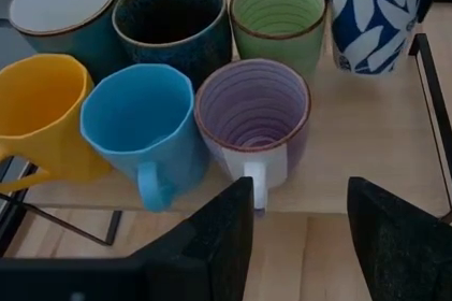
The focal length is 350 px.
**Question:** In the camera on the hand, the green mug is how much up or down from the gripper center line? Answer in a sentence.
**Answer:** In the gripper frame, the vertical correction needed to align with the green mug is 0.048 metres up.

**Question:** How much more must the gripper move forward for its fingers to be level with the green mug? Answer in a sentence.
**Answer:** The approach-axis offset between the TCP and the green mug is 0.269 metres.

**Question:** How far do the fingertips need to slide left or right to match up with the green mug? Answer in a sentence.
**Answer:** Laterally, the green mug lies away from the gripper tips by 0.011 metres left.

